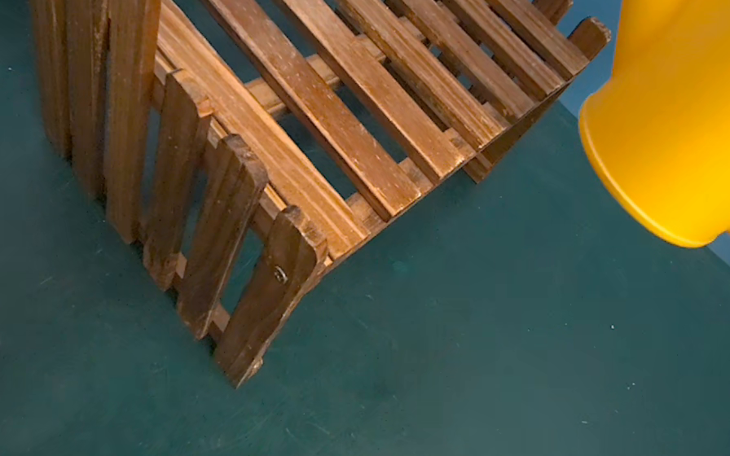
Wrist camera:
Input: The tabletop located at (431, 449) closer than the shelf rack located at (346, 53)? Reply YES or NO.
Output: NO
